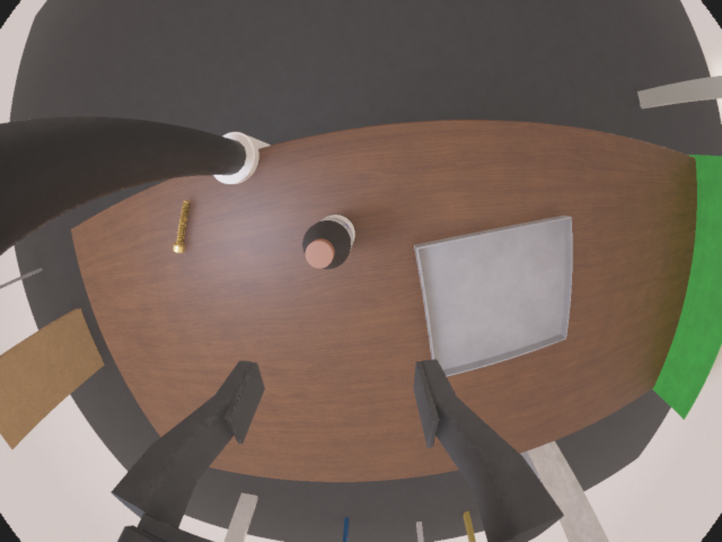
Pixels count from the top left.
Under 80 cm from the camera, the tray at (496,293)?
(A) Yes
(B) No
A
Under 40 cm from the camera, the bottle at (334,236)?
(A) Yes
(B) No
A
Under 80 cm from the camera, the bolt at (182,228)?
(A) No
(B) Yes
B
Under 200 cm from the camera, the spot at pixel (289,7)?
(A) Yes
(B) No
A
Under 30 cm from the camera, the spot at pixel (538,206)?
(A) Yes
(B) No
B
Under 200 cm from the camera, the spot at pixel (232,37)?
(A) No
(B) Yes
B
